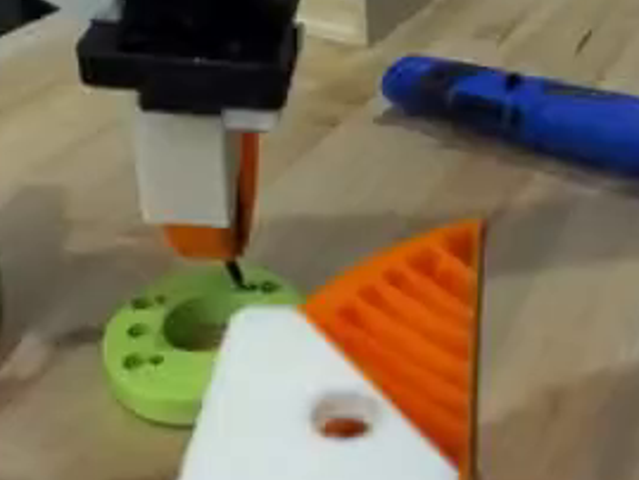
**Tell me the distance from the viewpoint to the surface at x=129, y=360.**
roughly 15.3 inches

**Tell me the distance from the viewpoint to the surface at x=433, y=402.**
roughly 6.1 inches

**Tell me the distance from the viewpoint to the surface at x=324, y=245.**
roughly 18.6 inches

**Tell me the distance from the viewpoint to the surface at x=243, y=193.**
roughly 14.2 inches

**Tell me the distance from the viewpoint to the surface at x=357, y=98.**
roughly 23.9 inches

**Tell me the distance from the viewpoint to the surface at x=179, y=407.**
roughly 14.5 inches

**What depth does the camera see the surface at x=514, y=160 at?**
roughly 20.7 inches

